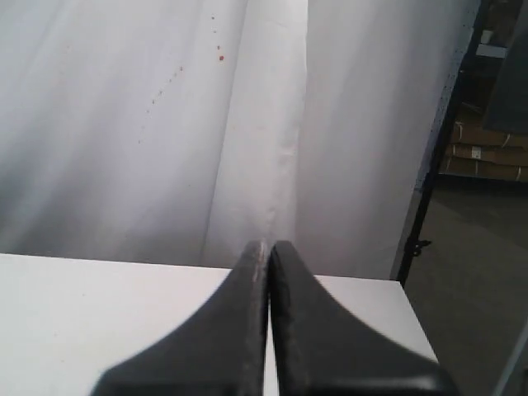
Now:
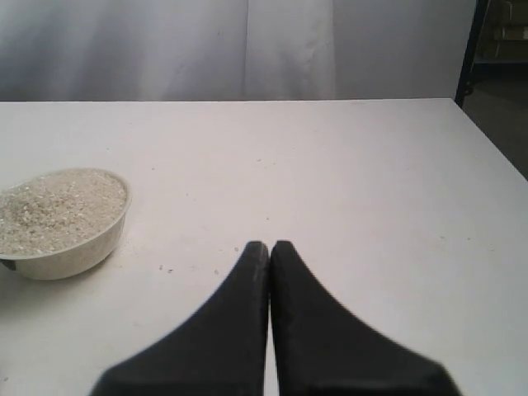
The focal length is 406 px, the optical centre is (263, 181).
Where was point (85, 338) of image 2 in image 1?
out of view
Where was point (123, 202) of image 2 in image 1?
out of view
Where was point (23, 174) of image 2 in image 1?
out of view
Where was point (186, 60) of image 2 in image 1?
[152, 213]
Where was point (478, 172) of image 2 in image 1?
out of view
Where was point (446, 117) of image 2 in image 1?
[394, 311]
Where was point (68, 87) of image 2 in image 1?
[27, 227]
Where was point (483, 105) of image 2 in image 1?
[434, 216]
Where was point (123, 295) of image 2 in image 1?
out of view
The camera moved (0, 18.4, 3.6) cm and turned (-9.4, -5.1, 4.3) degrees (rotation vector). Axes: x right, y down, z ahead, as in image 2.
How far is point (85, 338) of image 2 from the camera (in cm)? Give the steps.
Match in image 1: out of view, so can't triangulate
Depth ≈ 30.8 cm
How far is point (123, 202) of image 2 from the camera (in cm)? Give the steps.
Match in image 1: out of view, so can't triangulate
Depth ≈ 36.3 cm
